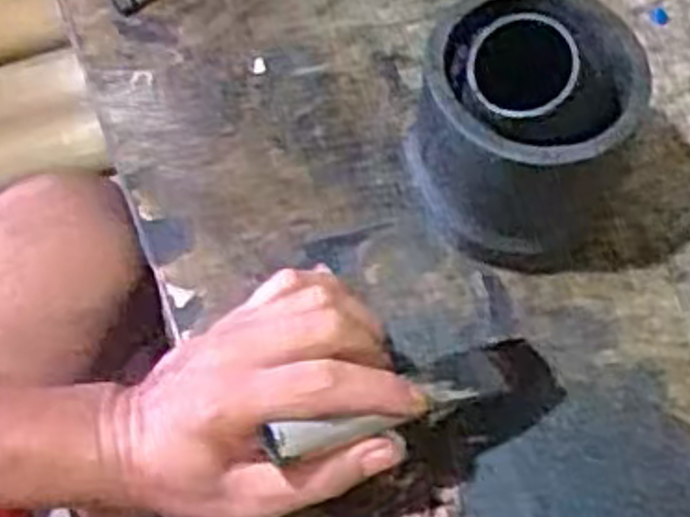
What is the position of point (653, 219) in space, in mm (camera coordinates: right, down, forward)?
(160, -20, 580)

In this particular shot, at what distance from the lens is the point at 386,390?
464 mm

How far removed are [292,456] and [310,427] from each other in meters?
0.01

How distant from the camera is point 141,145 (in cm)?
60.4

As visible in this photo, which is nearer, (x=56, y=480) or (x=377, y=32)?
(x=56, y=480)

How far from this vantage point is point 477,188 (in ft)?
1.72

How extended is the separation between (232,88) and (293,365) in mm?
211

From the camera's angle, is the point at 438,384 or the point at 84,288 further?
the point at 84,288

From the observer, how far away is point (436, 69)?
19.75 inches

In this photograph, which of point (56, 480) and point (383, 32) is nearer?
point (56, 480)

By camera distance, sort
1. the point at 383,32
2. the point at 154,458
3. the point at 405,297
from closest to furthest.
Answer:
the point at 154,458, the point at 405,297, the point at 383,32

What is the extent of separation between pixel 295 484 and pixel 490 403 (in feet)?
0.34

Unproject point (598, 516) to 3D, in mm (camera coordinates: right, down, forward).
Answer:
(114, 116, 514)

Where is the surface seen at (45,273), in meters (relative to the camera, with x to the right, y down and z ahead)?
(-0.156, 0.007, 0.606)

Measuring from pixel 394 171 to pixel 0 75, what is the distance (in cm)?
62.3

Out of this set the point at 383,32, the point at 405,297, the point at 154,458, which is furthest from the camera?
the point at 383,32

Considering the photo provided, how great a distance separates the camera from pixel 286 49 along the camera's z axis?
0.63 m

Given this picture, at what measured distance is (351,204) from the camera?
0.58 meters

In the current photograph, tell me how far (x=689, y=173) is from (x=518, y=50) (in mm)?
147

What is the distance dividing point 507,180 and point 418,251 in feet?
0.27

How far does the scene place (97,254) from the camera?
60.9 centimetres

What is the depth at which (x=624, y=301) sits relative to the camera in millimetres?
564

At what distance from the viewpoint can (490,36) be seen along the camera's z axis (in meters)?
0.50
